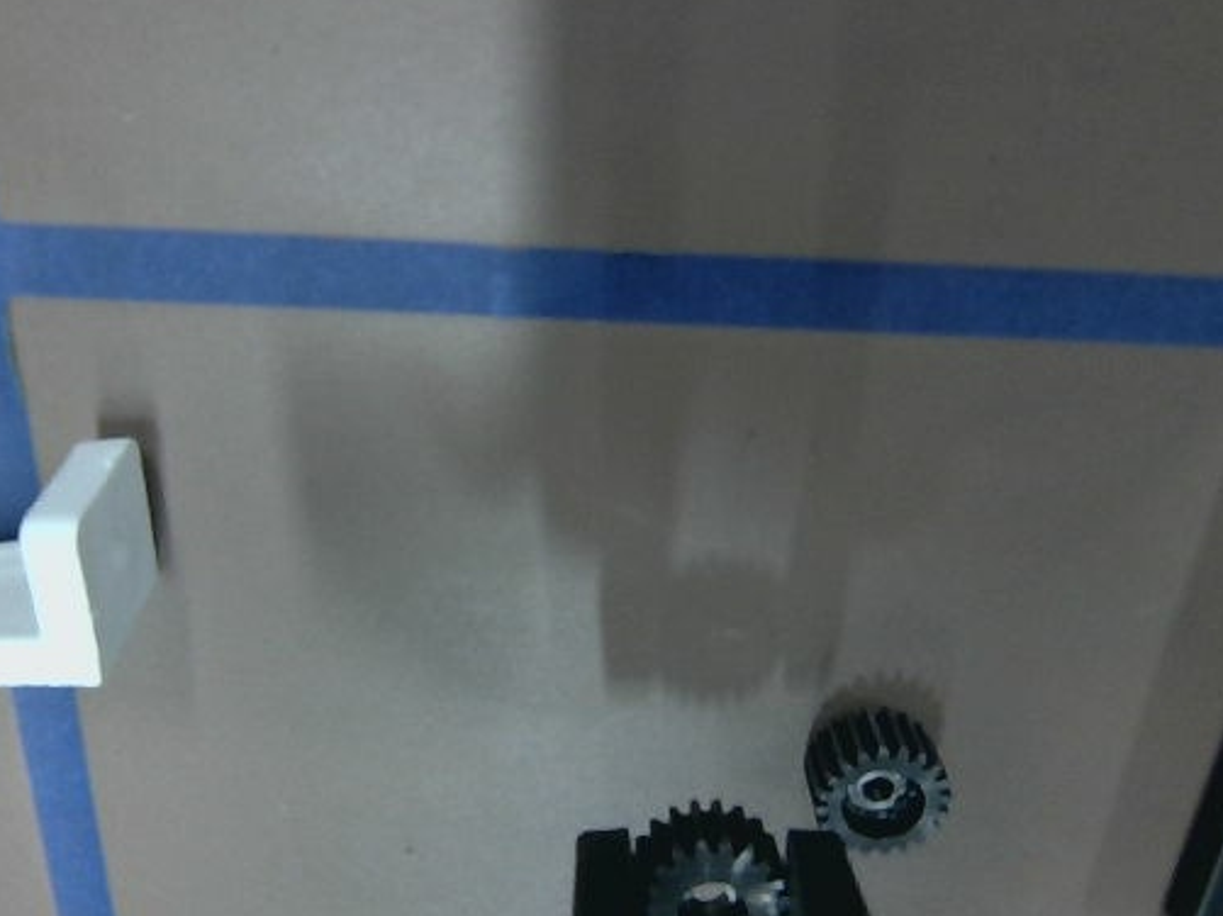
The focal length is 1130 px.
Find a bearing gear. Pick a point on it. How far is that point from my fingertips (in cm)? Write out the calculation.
Where the fingertips would meet: pixel (708, 901), depth ≈ 16.0 cm
Bearing gear: pixel (707, 858), depth ≈ 14.4 cm
Forward = object depth − fingertip depth = 14.4 − 16.0 = -1.6 cm
Right of the fingertips ≈ -0.1 cm
Down from the fingertips ≈ -1.1 cm
Total distance = √(forward² + right² + down²) = √((-1.6)² + (-0.1)² + (-1.1)²) = 1.9 cm
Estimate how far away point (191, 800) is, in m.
0.19
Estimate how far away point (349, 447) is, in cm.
16.4
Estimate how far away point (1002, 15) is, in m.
0.14
